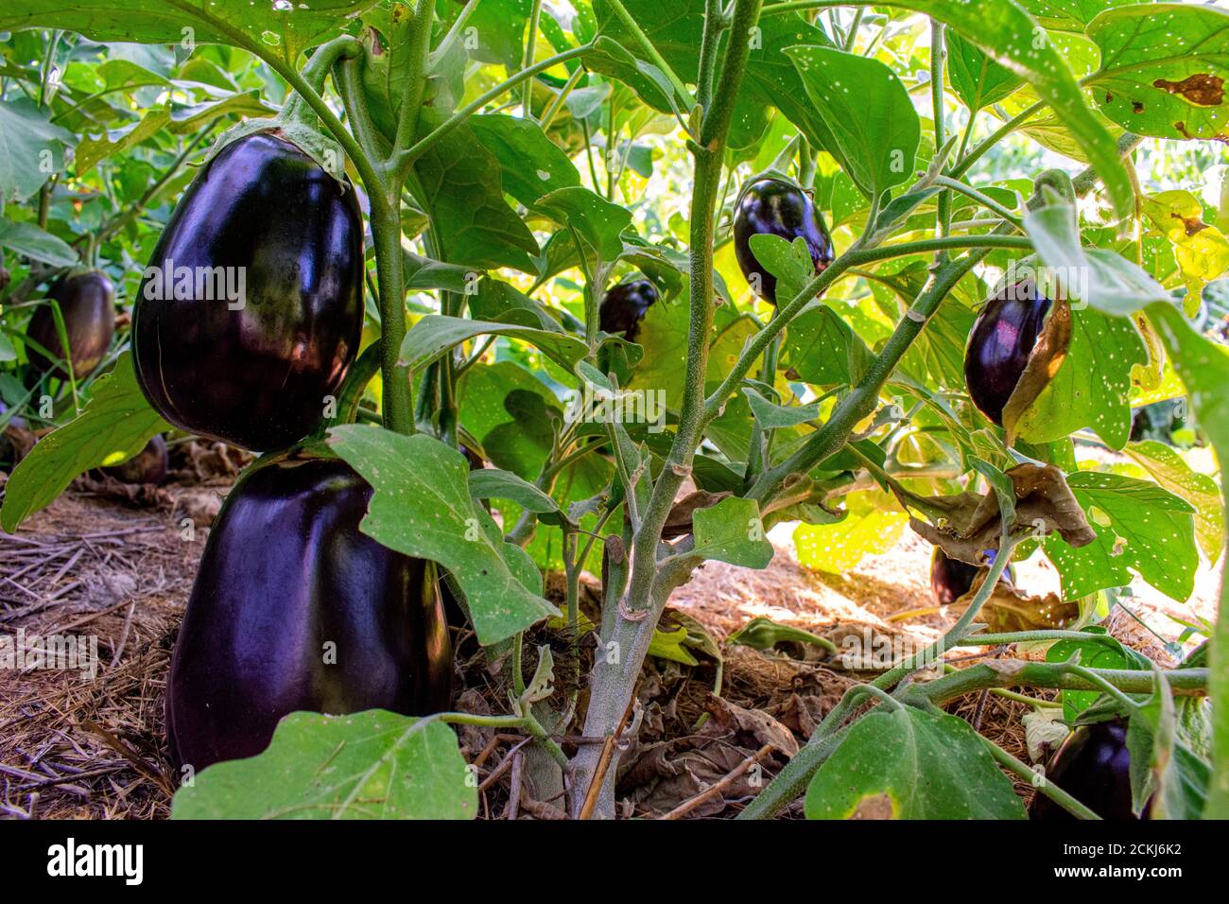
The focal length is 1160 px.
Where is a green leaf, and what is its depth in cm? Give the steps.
Pixel: (338, 773)
Edges: (176, 793), (463, 761)
Apparent size = √((463 - 176)² + (793 - 761)²) = 289 px
Physical size ≈ 13.5 cm
Depth = focal length × physical size / apparent size = 1160 × 13.5 / 289 = 54.2 cm
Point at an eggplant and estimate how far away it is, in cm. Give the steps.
Pixel: (253, 298)
Edges: (221, 438), (285, 140)
Apparent size = √((285 - 221)² + (438 - 140)²) = 305 px
Physical size ≈ 18.2 cm
Depth = focal length × physical size / apparent size = 1160 × 18.2 / 305 = 69.2 cm
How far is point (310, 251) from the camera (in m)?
0.697
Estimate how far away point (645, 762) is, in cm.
75.9
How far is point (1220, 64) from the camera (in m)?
0.637
